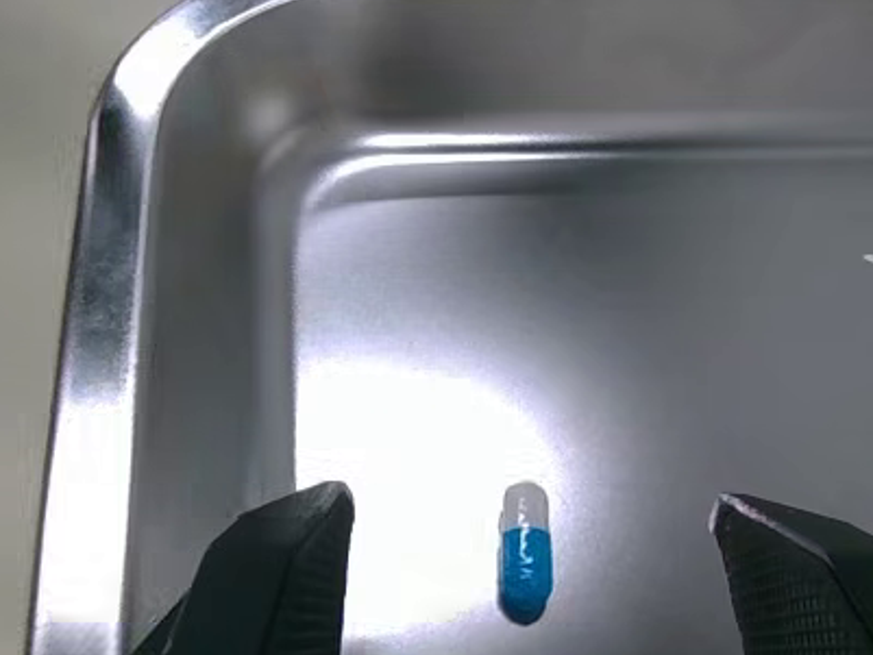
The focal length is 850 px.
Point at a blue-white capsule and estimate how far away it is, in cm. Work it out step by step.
Pixel: (521, 560)
Opposite edges: (524, 482), (524, 625)
Span in the image = 625 - 482 = 143 px
True span ~ 2.3 cm
Depth = focal length * true span / span in the image = 850 * 2.3 / 143 = 13.7 cm
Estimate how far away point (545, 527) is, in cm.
13.2
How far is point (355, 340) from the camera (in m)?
0.14
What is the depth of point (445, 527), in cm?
13.2
